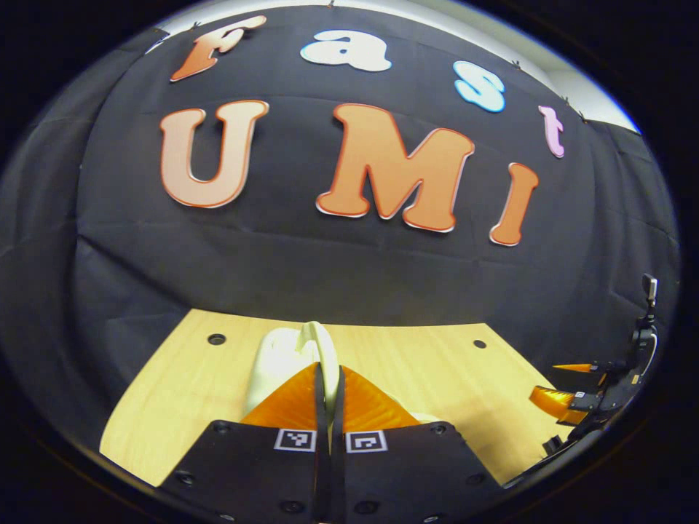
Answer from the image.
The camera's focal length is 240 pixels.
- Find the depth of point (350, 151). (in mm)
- approximately 495 millimeters
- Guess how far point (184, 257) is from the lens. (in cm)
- approximately 57.0 centimeters
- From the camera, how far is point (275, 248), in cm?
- approximately 59.9 centimeters
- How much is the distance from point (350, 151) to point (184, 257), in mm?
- approximately 575 millimeters
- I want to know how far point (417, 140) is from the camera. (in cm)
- approximately 49.4 centimeters
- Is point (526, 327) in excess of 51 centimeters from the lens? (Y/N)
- Y
